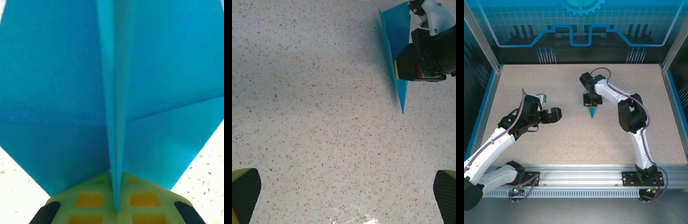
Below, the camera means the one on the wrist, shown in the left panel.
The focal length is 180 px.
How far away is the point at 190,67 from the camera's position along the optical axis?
3.28 inches

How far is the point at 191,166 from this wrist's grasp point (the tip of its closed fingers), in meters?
0.055

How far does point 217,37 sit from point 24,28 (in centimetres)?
9.0

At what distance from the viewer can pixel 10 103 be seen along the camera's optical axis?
0.080 metres

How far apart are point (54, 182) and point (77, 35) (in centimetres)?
6.9

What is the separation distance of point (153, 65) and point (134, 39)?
1.4 centimetres

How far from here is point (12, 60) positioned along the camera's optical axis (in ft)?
0.266

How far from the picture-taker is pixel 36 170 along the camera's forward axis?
84mm

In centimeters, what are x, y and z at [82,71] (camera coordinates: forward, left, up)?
(8.3, 1.3, 1.8)

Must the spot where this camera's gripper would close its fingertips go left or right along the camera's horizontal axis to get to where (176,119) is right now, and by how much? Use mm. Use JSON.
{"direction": "right", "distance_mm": 28}

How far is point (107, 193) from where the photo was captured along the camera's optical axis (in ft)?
0.226

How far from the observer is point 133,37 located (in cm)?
7.7

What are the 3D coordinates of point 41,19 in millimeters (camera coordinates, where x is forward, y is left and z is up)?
(84, 32, 42)

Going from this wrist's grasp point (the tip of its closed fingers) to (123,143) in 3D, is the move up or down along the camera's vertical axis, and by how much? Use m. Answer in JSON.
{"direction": "up", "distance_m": 0.021}

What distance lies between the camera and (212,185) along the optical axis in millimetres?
122

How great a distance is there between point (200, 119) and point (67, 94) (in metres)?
0.065

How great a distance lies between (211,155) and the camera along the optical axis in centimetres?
11.4

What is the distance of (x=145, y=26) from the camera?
78 millimetres

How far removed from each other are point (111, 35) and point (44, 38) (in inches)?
1.24

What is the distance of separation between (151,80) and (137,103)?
1.2 cm

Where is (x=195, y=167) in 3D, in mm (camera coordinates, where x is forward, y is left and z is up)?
(117, -54, -36)

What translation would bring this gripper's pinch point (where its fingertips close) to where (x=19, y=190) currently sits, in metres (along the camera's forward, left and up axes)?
(0.037, 0.068, -0.020)
